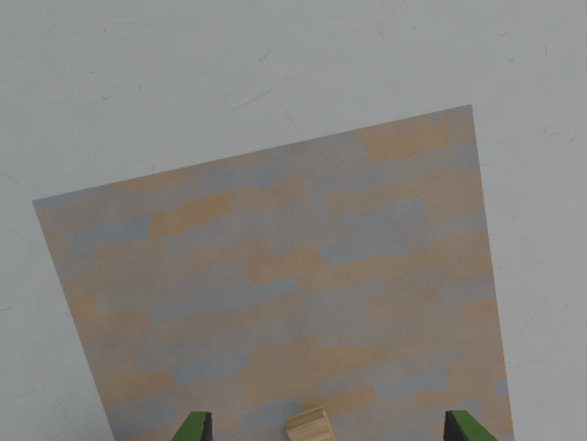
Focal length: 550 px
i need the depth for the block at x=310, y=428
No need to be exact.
Close to 46 cm.
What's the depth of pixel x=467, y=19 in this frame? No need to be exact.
Pixel x=467, y=19 sits about 40 cm away.
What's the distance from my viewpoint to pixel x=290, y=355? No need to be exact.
Around 47 cm.
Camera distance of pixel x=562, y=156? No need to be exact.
It's roughly 43 cm from the lens.
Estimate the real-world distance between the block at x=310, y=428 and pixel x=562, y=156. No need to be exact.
That's roughly 30 cm.
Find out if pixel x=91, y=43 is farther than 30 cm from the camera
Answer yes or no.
Yes
